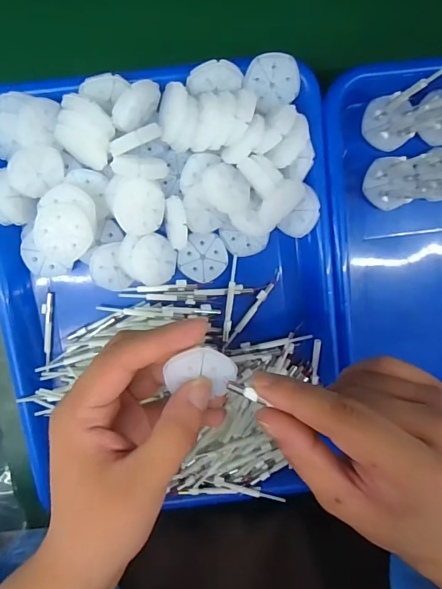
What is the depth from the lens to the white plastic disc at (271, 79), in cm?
28.7
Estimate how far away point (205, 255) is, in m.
0.324
